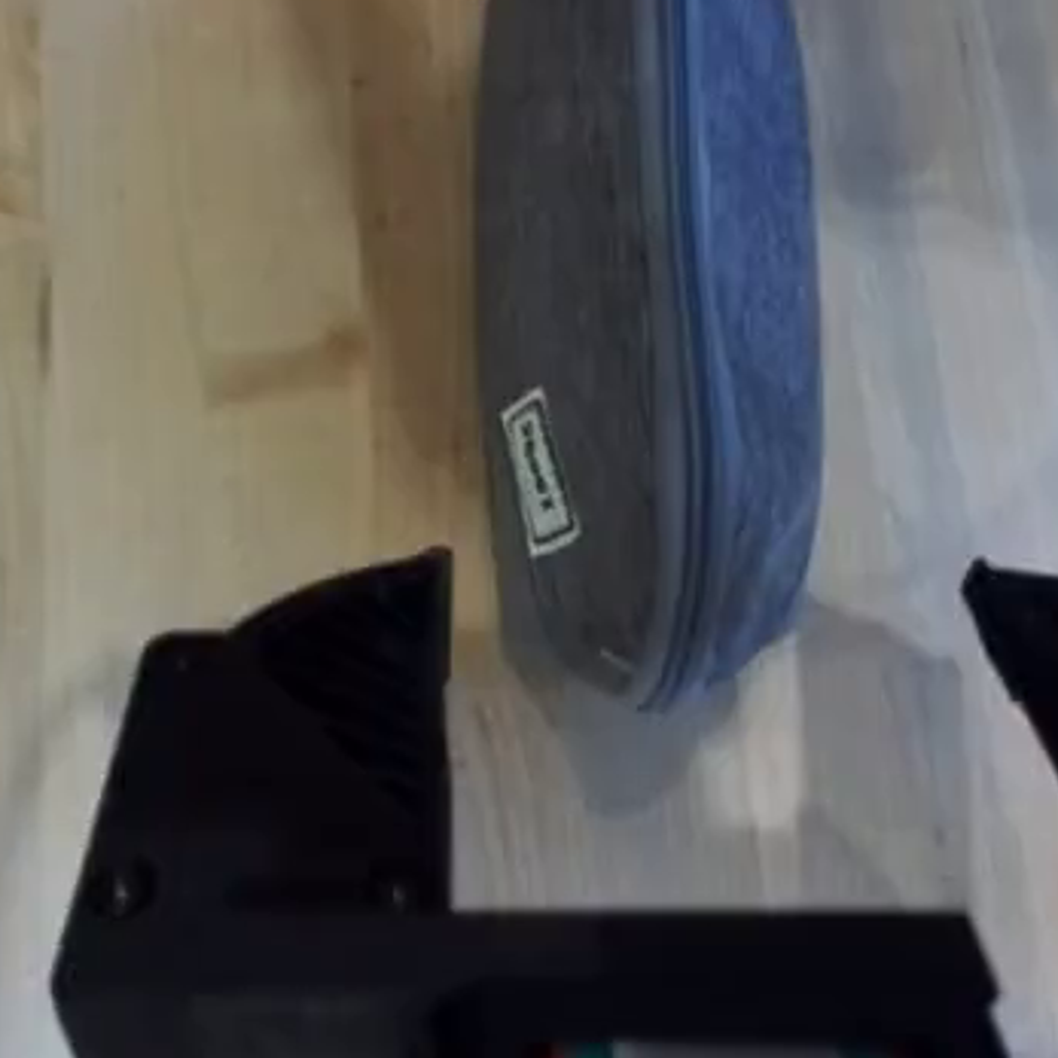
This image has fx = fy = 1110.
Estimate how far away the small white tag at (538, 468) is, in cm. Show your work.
Actual size ≈ 3.7 cm
Edge pixels: (524, 397), (556, 550)
Size in pixels = sqrt((556 - 524)^2 + (550 - 397)^2) = 156 px
Distance from the camera = focal length * actual size / size in pixels = 1110 * 3.7 / 156 = 26.3 cm
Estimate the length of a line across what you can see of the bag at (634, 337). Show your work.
Actual size ≈ 8.1 cm
Edge pixels: (481, 343), (816, 332)
Size in pixels = sqrt((816 - 481)^2 + (343 - 332)^2) = 335 px
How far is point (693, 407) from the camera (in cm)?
21.5
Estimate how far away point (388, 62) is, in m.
0.33
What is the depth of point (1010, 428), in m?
0.31
